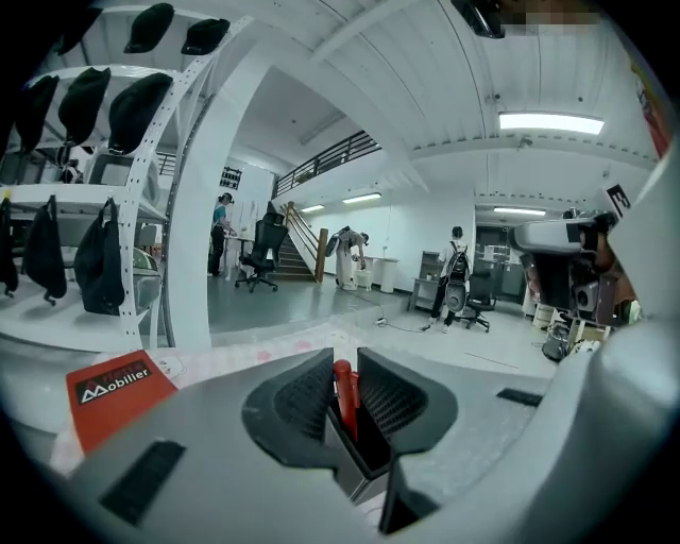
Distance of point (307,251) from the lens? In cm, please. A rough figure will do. 416 centimeters.
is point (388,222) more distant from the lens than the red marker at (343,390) Yep.
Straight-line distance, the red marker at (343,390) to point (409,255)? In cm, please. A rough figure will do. 374 centimeters.
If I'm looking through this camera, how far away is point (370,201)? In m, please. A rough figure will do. 4.11 meters.
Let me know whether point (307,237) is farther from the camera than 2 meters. Yep.
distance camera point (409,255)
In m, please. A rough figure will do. 3.47 meters.
